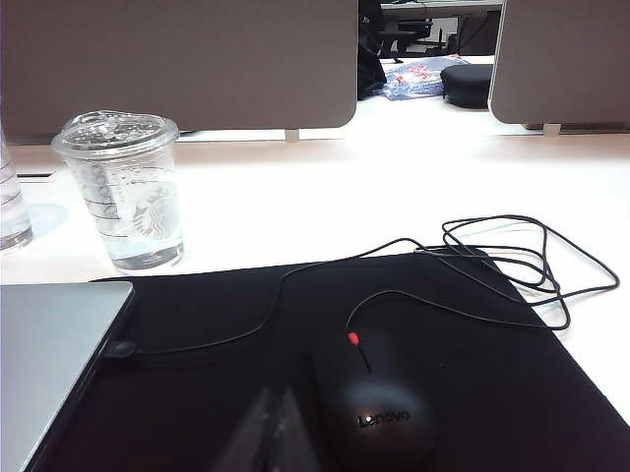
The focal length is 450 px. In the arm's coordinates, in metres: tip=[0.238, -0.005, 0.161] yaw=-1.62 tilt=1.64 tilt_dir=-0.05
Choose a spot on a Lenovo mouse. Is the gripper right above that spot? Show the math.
Lenovo mouse: pixel (376, 407)
Where the gripper would land: below the picture
Offset right in the picture ≈ 0.033 m
Offset up in the picture ≈ 0.099 m
Picture right, in the arm's axes = (cos(yaw), sin(yaw)) = (cos(-1.62), sin(-1.62)) = (-0.049, -0.999)
Picture up, in the arm's axes = (-sin(yaw), cos(yaw)) = (0.999, -0.049)
Move = offset right × picture right + offset up × picture up = 0.033 × (-0.049, -0.999) + 0.099 × (0.999, -0.049) = (0.097, -0.038) m
Goal = tip + move = (0.238, -0.005) + (0.097, -0.038) = (0.335, -0.043) m
Length of the move = √(0.097² + (-0.038)²) = 0.104 m
Lined up (within 0.02 m)? 0.104 ≥ 0.02, so no
